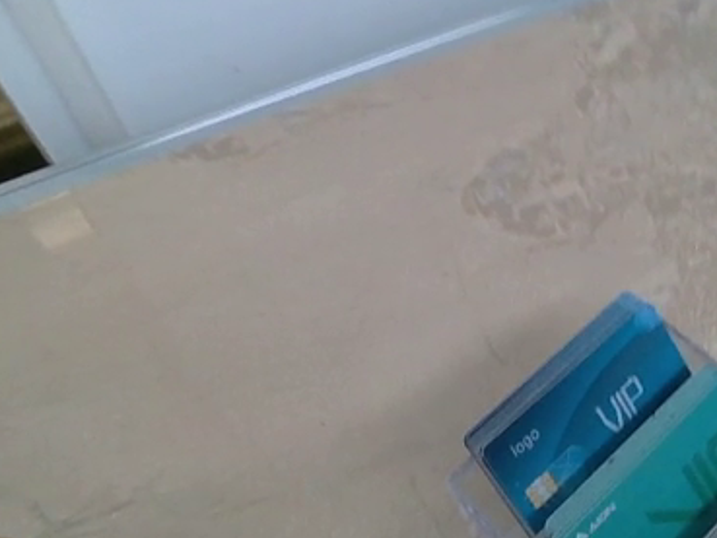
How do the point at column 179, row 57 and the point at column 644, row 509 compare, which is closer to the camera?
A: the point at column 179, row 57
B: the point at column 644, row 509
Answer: B
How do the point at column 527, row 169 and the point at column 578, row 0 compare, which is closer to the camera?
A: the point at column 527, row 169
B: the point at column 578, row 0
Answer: A
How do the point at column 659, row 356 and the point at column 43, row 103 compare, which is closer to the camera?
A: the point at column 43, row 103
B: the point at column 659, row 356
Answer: B
